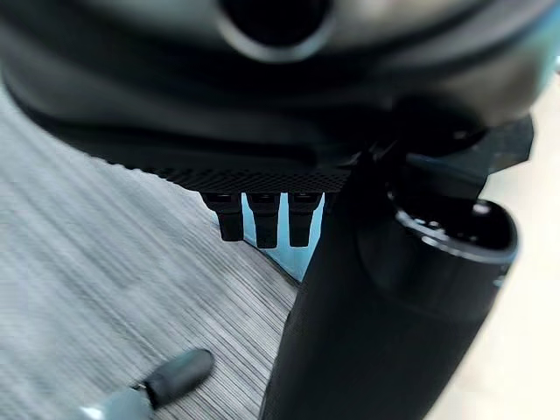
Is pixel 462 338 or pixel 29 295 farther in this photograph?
pixel 29 295

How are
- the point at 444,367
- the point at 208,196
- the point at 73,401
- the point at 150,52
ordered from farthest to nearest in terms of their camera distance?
1. the point at 73,401
2. the point at 208,196
3. the point at 444,367
4. the point at 150,52

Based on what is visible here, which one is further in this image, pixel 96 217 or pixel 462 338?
pixel 96 217

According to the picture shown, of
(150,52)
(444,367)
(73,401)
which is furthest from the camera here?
(73,401)

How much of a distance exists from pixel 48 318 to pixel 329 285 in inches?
27.68

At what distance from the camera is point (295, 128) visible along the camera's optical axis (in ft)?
0.194

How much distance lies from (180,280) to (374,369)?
25.12 inches

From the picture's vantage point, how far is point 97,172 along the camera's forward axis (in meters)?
0.655

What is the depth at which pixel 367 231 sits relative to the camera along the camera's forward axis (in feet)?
0.210

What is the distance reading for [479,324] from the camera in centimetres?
6.5

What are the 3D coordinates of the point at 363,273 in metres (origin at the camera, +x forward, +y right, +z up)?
(0.065, 0.017, -0.013)

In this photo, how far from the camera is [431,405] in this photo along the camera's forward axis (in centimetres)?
7.6

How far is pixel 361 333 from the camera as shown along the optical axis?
0.225ft

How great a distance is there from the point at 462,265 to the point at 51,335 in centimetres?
72.8

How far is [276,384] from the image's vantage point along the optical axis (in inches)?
3.91

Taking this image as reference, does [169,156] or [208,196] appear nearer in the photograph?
[169,156]

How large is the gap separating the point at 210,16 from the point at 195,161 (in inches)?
1.29

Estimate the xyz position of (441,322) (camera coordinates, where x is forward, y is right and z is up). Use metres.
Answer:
(0.061, 0.034, -0.024)

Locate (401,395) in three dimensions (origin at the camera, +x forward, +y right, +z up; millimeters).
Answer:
(73, 30, -48)

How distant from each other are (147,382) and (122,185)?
45.1cm

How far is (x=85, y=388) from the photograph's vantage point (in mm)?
506

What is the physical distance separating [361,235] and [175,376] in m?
0.616

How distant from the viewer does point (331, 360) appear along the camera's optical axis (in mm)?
75
